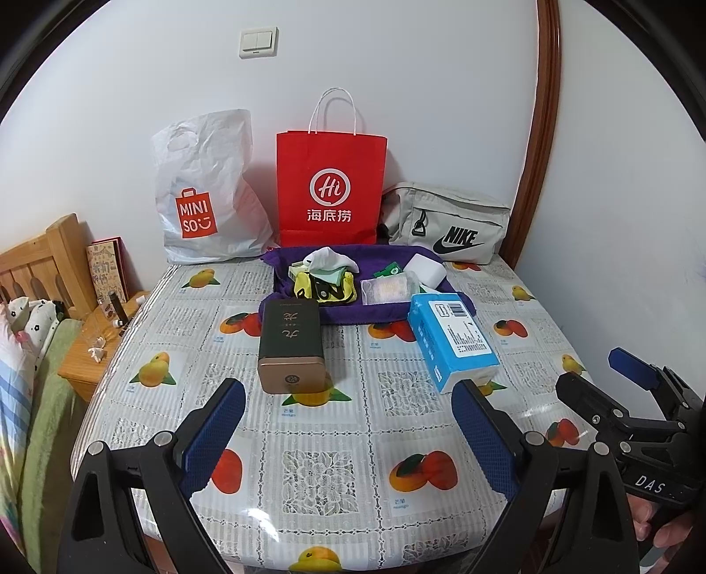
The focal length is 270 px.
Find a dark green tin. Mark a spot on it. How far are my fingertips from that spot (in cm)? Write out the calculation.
Where the fingertips would meet: at (347, 377), depth ~ 13.1 cm
Dark green tin: at (291, 340), depth ~ 32.6 cm
Forward = object depth - fingertip depth = 32.6 - 13.1 = 19.5 cm
Right of the fingertips ~ -7.0 cm
Down from the fingertips ~ 0.6 cm
Straight-line distance = sqrt(forward**2 + right**2 + down**2) = sqrt(19.5**2 + (-7.0)**2 + 0.6**2) = 20.7 cm
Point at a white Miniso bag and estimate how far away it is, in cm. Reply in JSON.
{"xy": [207, 194], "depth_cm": 42.7}
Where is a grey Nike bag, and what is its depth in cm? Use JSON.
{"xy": [446, 225], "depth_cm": 59.1}
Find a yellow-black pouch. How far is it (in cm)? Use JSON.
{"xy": [324, 289], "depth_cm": 45.8}
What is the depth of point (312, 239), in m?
0.606
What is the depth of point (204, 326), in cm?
40.9
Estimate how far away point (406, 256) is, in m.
0.605
